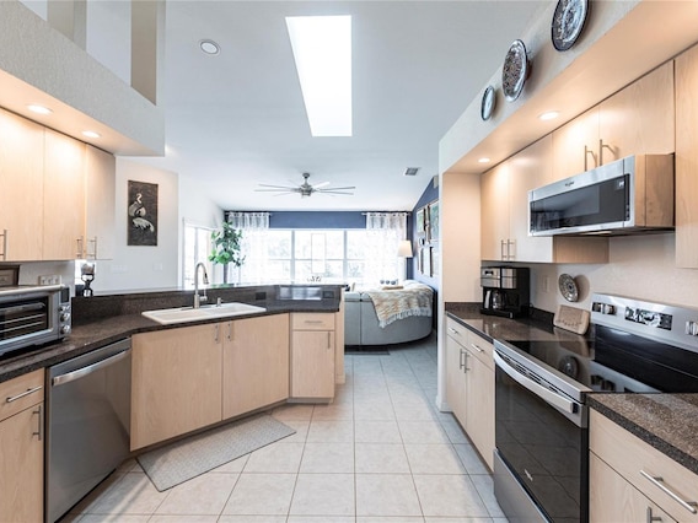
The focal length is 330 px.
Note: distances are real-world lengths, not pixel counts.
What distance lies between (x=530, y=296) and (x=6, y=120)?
3.33 metres

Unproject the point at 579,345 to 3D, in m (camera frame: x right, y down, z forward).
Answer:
(1.19, 0.43, 1.71)

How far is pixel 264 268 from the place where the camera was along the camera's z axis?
308 inches

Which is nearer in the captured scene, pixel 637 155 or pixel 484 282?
pixel 637 155

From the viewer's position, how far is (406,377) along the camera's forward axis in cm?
359

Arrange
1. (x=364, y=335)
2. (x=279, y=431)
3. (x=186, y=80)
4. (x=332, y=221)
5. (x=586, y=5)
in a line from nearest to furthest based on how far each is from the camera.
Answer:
(x=586, y=5) < (x=279, y=431) < (x=186, y=80) < (x=364, y=335) < (x=332, y=221)

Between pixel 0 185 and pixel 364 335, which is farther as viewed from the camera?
pixel 364 335

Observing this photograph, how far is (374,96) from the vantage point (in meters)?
3.42

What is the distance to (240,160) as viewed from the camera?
498cm

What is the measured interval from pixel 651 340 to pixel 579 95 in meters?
1.09

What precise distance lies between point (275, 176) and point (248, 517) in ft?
16.0

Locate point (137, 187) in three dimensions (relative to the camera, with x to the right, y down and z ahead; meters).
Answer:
(-3.16, -1.11, 4.97)

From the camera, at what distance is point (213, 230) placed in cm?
702

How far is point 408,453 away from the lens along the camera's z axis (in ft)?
7.18

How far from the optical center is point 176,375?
86.4 inches

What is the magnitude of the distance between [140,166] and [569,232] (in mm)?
5550

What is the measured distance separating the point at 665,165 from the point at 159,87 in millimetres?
2835

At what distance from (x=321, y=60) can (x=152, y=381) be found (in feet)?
10.8

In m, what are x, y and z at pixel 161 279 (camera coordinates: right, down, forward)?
(-3.01, 0.29, 5.34)

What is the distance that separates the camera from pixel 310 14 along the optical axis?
2374 mm

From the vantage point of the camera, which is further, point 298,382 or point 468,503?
point 298,382

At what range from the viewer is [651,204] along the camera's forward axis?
47.3 inches

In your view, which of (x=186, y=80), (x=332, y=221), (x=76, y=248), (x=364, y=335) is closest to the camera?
(x=76, y=248)
